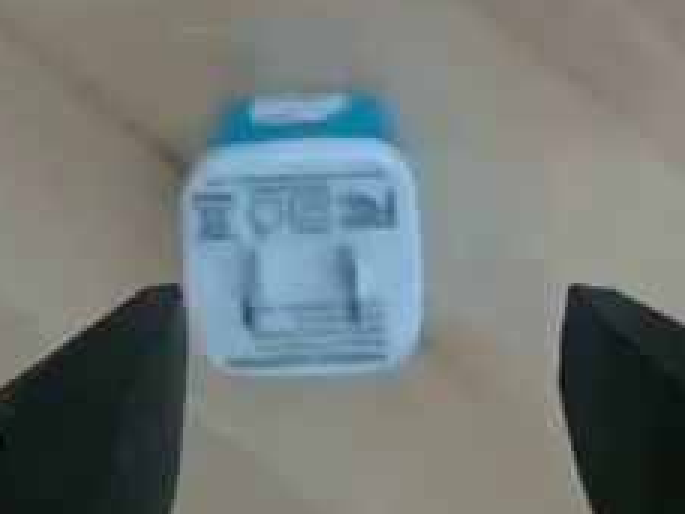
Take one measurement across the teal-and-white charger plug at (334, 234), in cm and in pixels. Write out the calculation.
Real size: about 3.6 cm
Opposite edges: (184, 234), (419, 234)
Size in pixels = 419 - 184 = 235 px
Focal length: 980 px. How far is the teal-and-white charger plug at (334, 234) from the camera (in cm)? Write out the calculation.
Depth = focal length * real size / size in pixels = 980 * 3.6 / 235 = 15.0 cm
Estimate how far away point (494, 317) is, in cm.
18.8
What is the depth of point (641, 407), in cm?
8.8
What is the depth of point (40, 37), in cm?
17.5
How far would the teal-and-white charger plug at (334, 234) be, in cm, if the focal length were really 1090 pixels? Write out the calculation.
Depth = focal length * real size / size in pixels = 1090 * 3.6 / 235 = 16.7 cm
